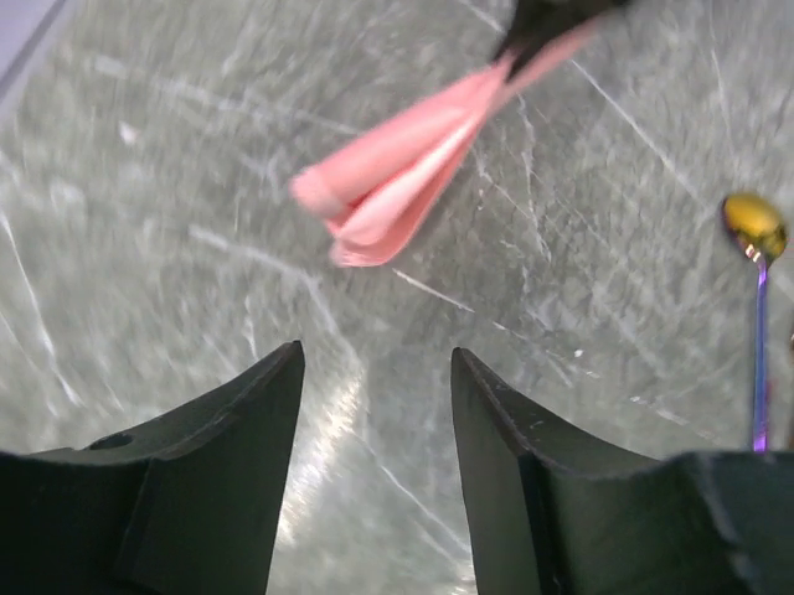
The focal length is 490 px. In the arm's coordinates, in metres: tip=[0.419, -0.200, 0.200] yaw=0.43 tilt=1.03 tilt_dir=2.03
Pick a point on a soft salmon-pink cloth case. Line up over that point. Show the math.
Soft salmon-pink cloth case: at (376, 189)
Going straight down, the gripper lands at: (402, 368)
Gap right in the image ≈ -0.013 m
Gap up in the image ≈ 0.099 m
Image right, in the arm's axes = (cos(yaw), sin(yaw)) = (cos(0.43), sin(0.43)) = (0.909, 0.417)
Image up, in the arm's axes = (-sin(yaw), cos(yaw)) = (-0.417, 0.909)
Move = gap right × image right + gap up × image up = -0.013 × (0.909, 0.417) + 0.099 × (-0.417, 0.909) = (-0.053, 0.085) m
Target = tip + move = (0.419, -0.200) + (-0.053, 0.085) = (0.366, -0.115) m
Length of the move = √((-0.053)² + 0.085²) = 0.100 m
Lined up before moving (within 0.02 m)? 0.100 ≥ 0.02, so no
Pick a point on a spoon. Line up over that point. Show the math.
Spoon: at (753, 222)
Going straight down, the gripper lands at: (402, 368)
Gap right in the image ≈ 0.236 m
Gap up in the image ≈ 0.101 m
Image right, in the arm's axes = (cos(yaw), sin(yaw)) = (cos(0.43), sin(0.43)) = (0.909, 0.417)
Image up, in the arm's axes = (-sin(yaw), cos(yaw)) = (-0.417, 0.909)
Move = gap right × image right + gap up × image up = 0.236 × (0.909, 0.417) + 0.101 × (-0.417, 0.909) = (0.172, 0.190) m
Target = tip + move = (0.419, -0.200) + (0.172, 0.190) = (0.591, -0.010) m
Length of the move = √(0.172² + 0.190²) = 0.256 m
Lined up before moving (within 0.02 m)? 0.256 ≥ 0.02, so no
